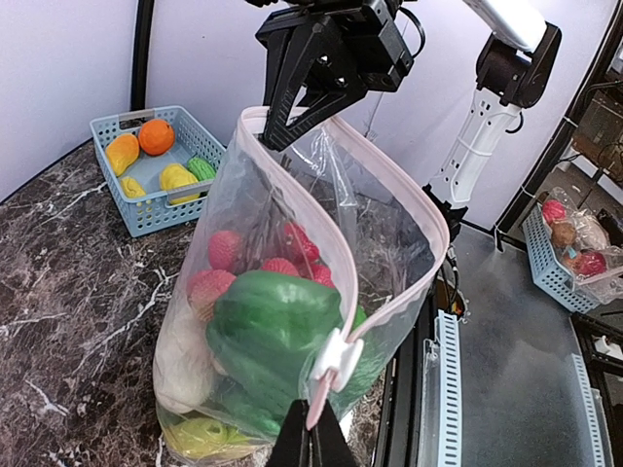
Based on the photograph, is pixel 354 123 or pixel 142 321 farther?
pixel 354 123

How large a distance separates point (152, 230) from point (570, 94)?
2.883ft

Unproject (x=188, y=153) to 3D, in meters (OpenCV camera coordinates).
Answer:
(-0.242, -0.171, 0.660)

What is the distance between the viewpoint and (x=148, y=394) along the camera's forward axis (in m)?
0.317

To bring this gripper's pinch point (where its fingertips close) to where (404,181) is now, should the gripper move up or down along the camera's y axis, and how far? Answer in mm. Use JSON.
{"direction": "up", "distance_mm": 86}

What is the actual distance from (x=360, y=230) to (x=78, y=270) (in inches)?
15.94

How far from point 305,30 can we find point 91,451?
419 mm

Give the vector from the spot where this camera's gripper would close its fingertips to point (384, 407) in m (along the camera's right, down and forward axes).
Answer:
(0.100, 0.166, 0.287)

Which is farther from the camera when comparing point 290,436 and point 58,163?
point 58,163

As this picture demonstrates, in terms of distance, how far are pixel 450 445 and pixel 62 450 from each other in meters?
0.462

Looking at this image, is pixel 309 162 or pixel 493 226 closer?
pixel 309 162

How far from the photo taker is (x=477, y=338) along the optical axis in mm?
502

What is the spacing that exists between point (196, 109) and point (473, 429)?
0.880 m

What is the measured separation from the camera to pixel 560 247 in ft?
1.969

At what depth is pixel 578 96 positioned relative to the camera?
0.508 meters

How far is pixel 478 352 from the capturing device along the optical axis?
480 millimetres

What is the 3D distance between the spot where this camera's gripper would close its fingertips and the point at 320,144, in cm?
17.7

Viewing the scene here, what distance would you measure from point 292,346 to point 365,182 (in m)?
0.117

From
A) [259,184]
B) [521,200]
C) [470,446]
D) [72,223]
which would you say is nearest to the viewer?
[259,184]

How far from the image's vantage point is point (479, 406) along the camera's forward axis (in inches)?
15.84

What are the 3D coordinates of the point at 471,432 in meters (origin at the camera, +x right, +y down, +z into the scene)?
(0.235, 0.276, 0.368)

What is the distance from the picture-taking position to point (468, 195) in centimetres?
48.6

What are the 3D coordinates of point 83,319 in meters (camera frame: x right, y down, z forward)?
(-0.281, 0.108, 0.353)

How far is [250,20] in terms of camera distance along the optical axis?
620mm

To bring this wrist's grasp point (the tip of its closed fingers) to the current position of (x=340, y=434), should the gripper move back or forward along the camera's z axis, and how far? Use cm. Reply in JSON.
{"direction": "back", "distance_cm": 2.2}

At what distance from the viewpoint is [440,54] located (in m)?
0.576

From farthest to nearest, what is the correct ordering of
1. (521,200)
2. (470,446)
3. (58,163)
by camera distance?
(521,200) > (58,163) > (470,446)
